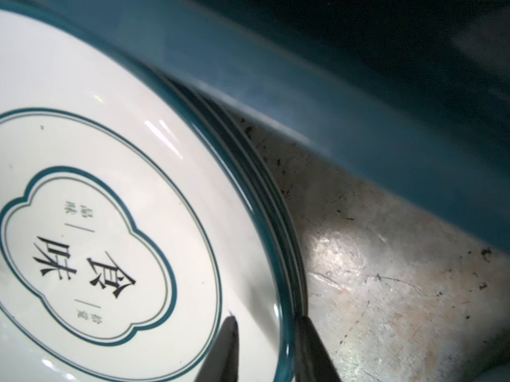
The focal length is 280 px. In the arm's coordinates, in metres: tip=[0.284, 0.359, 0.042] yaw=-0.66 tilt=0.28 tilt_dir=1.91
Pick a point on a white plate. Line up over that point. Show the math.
White plate: at (54, 200)
Spot straight below the gripper: (268, 308)
Error right in the picture: about -0.091 m
Error up in the picture: about 0.032 m
Picture right, in the arm's axes = (cos(yaw), sin(yaw)) = (cos(-0.66), sin(-0.66)) = (0.790, -0.613)
Picture up, in the arm's axes = (-sin(yaw), cos(yaw)) = (0.613, 0.790)
Move = error right * picture right + error up * picture up = -0.091 * (0.790, -0.613) + 0.032 * (0.613, 0.790) = (-0.052, 0.081) m
Goal = tip + move = (0.284, 0.359) + (-0.052, 0.081) = (0.232, 0.440) m
Distance to move = sqrt((-0.052)^2 + 0.081^2) = 0.096 m
Lined up already (within 0.02 m)? 0.096 >= 0.02, so no
